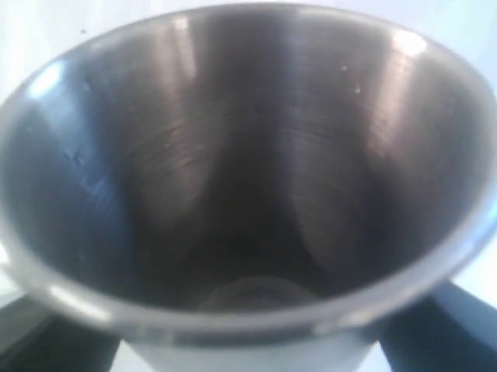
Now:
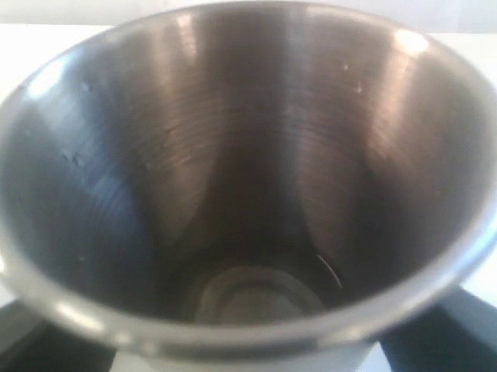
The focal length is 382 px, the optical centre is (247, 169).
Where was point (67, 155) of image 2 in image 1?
moved
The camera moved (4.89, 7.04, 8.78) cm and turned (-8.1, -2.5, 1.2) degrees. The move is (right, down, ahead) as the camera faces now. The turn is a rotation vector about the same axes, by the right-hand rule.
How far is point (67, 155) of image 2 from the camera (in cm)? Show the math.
Match in image 1: it moved, so can't triangulate
Depth: about 9.5 cm
